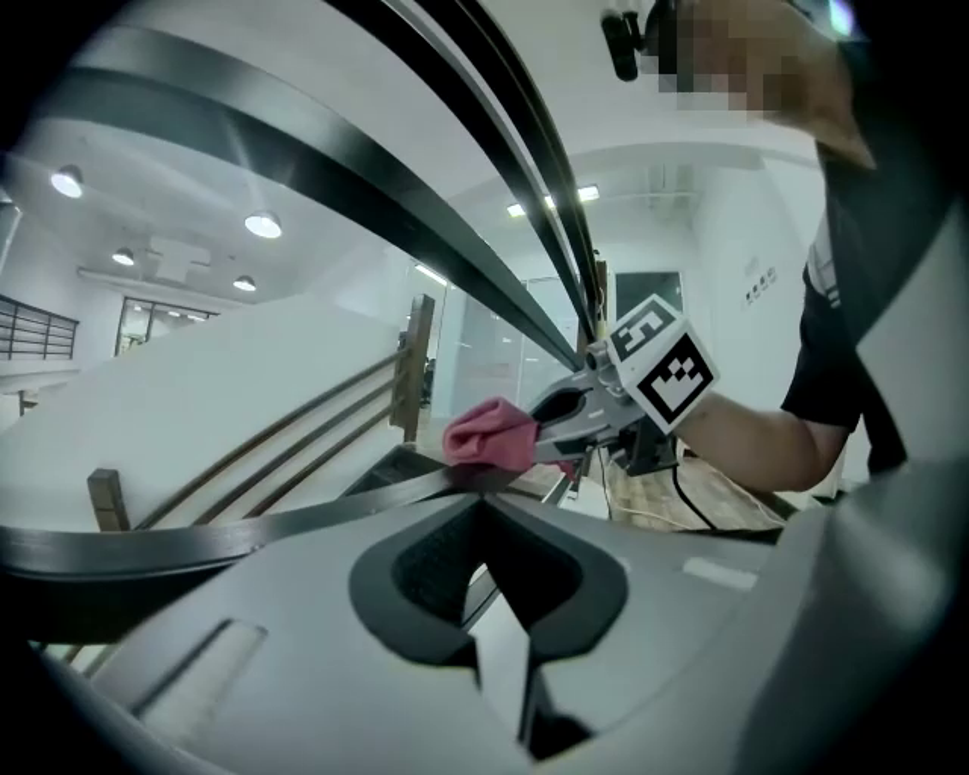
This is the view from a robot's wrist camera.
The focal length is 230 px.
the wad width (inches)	3.3
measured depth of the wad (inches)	8.0
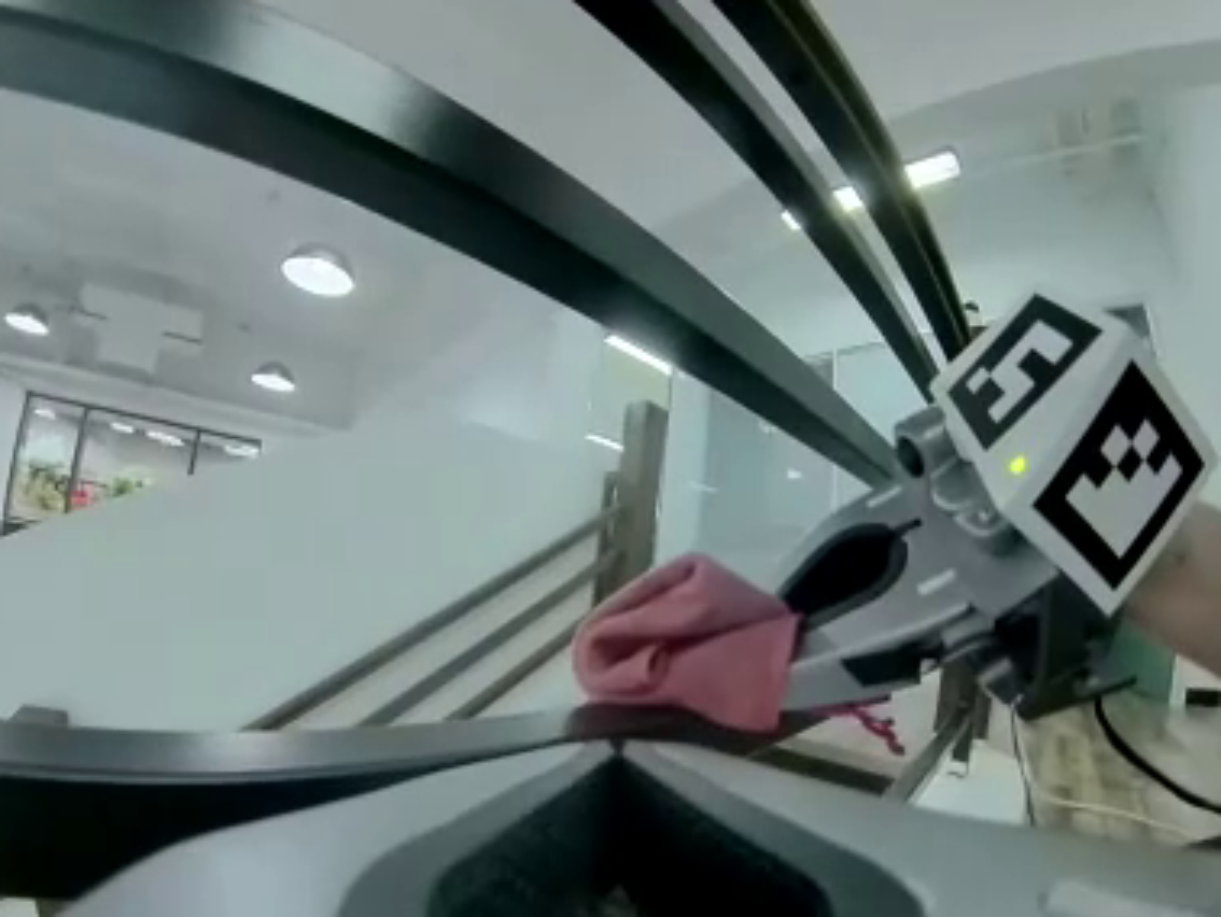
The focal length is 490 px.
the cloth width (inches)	2.3
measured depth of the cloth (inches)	7.3
